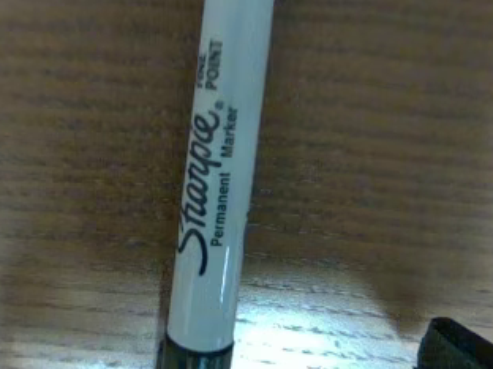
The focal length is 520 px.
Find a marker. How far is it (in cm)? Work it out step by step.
Pixel: (195, 352)
Edges: (186, 159), (254, 168)
Span in pixels = √((254 - 186)² + (168 - 159)²) = 69 px
True span ≈ 1.1 cm
Distance from the camera = focal length · true span / span in pixels = 520 · 1.1 / 69 = 8.3 cm
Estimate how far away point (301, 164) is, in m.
0.096
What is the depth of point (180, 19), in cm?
9.1
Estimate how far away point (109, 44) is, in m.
0.092
